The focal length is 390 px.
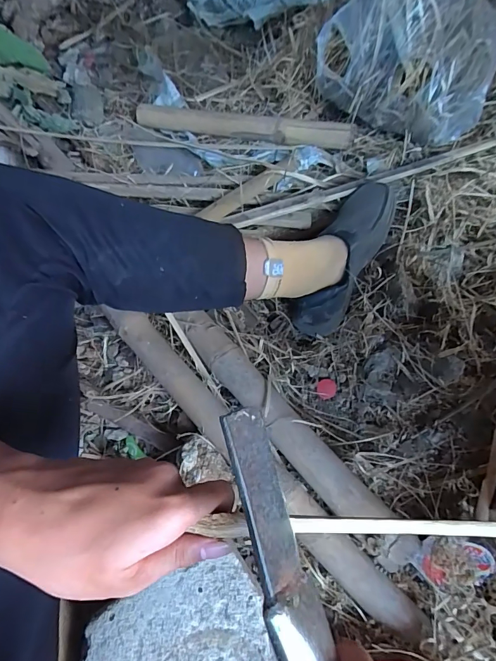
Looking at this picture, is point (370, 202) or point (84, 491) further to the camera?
point (370, 202)

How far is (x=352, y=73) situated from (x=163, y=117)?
0.377 meters

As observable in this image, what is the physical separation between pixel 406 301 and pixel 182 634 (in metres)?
0.523

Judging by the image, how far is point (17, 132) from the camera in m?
0.708

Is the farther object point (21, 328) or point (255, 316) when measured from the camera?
point (255, 316)

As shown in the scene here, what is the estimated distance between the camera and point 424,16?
647mm

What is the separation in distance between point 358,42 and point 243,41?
16.64 inches

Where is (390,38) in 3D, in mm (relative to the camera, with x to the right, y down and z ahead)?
(224, -459, 668)

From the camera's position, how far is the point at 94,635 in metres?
0.351

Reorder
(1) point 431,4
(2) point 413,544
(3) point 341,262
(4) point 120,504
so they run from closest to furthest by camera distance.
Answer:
(4) point 120,504
(2) point 413,544
(3) point 341,262
(1) point 431,4

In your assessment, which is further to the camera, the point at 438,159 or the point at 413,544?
the point at 438,159

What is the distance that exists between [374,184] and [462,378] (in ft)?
1.121

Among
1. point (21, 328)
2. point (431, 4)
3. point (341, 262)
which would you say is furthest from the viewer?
point (431, 4)

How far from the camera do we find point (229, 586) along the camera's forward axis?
36.8 centimetres

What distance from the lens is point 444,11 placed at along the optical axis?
2.157 ft

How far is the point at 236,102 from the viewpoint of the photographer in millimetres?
861

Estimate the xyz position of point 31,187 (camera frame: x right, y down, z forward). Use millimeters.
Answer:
(-210, -137, 379)

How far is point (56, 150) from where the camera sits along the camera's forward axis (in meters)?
0.773

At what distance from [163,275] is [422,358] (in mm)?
391

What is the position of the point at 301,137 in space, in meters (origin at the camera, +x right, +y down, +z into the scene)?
(0.097, -0.358, 0.766)

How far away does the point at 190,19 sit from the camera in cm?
109.5

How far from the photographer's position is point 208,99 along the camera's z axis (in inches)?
34.53

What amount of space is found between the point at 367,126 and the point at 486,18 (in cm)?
21.3
